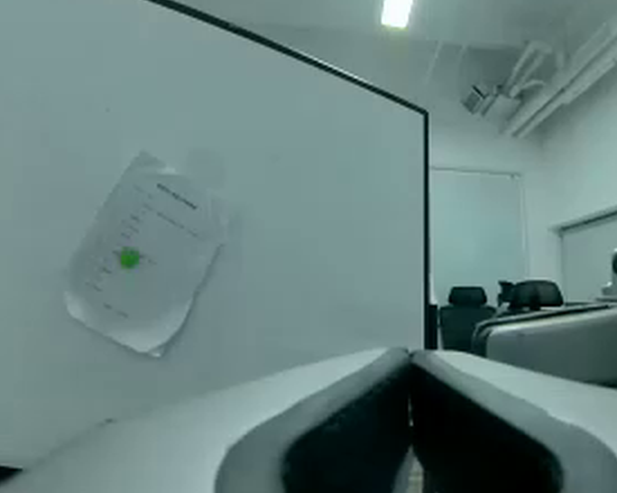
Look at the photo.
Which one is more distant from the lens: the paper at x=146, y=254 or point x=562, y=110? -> Point x=562, y=110
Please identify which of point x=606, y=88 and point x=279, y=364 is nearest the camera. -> Point x=279, y=364
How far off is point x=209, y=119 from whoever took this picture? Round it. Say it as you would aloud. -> Sixty centimetres
